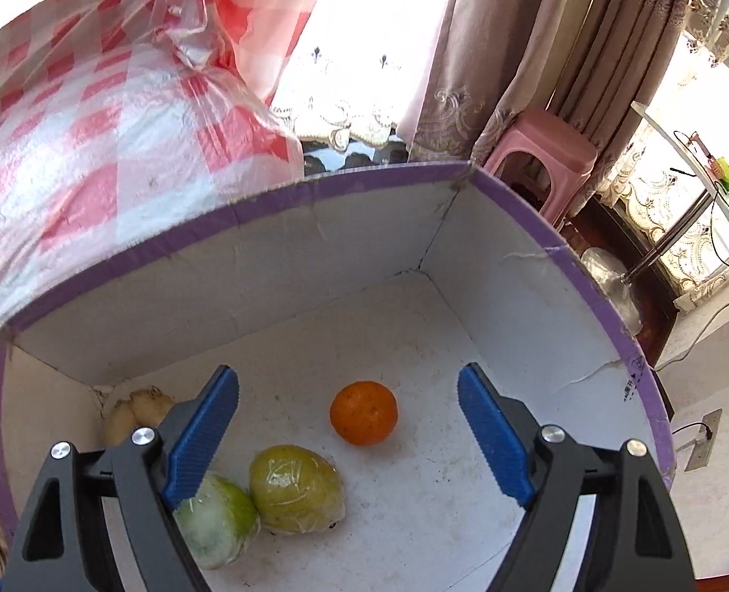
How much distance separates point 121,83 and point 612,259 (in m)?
1.664

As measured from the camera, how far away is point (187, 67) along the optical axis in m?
0.222

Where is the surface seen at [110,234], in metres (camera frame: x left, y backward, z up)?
(0.127, -0.124, 0.030)

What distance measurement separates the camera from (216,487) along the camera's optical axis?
142mm

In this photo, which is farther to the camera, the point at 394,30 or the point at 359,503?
the point at 394,30

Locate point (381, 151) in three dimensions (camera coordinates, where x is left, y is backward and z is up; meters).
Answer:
(-0.068, -1.108, 0.526)

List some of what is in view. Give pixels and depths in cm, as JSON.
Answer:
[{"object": "orange", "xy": [364, 413], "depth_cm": 18.2}, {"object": "pink stool", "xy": [541, 148], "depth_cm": 75.9}, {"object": "plastic-wrapped yellow-green fruit", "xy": [296, 489], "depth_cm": 15.8}, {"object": "purple-rimmed white box", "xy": [588, 296], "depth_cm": 15.7}, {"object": "wrapped pale green fruit", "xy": [216, 521], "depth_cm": 12.6}]

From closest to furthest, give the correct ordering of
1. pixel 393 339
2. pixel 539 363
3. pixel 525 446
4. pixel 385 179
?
pixel 525 446, pixel 385 179, pixel 539 363, pixel 393 339

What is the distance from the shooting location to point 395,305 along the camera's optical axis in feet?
0.844

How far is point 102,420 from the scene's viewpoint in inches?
6.64

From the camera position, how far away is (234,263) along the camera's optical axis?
0.541ft

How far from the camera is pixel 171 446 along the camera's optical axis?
0.219 ft

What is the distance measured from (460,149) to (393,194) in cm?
93.6

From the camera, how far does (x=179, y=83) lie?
20.5 cm

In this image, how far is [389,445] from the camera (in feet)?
0.667

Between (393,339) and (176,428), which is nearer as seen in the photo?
(176,428)

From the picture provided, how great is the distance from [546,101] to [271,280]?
1310 mm

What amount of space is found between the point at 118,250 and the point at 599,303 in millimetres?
251
